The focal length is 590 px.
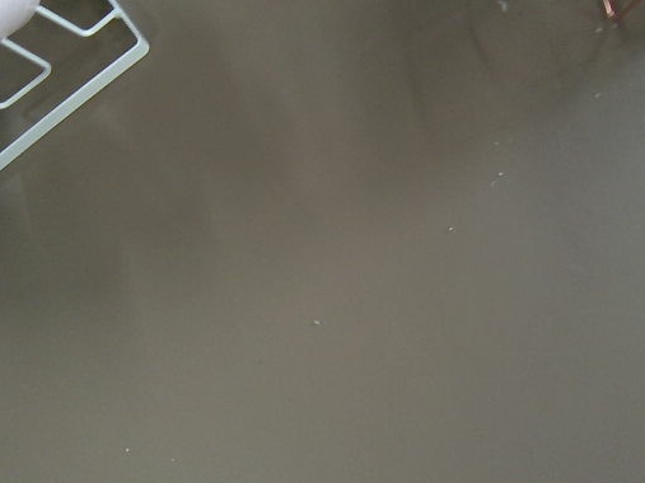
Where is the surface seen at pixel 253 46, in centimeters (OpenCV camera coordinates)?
(-4.3, -12.3, 37.9)

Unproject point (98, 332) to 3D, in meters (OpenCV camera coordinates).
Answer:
(-0.143, 0.058, 0.383)

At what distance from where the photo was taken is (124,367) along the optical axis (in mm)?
381

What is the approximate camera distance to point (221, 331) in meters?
0.38

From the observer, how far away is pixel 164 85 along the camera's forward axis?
15.10 inches

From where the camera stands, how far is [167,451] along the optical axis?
378mm

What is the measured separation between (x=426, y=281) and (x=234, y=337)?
0.13m

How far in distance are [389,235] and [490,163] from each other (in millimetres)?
76

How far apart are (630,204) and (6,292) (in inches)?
15.64

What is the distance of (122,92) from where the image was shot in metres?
0.39

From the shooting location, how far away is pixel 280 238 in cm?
37.4

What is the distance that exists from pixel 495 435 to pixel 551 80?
221 millimetres

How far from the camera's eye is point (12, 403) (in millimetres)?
388

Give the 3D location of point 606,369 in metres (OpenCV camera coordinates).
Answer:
(0.174, 0.078, 0.354)

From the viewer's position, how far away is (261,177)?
0.38 meters

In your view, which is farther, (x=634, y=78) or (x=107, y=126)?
(x=107, y=126)

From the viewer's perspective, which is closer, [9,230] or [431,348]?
[431,348]

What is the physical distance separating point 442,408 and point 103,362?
0.22 metres

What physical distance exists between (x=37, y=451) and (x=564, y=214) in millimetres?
367

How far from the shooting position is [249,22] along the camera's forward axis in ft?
1.24

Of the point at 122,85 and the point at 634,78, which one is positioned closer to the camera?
the point at 634,78
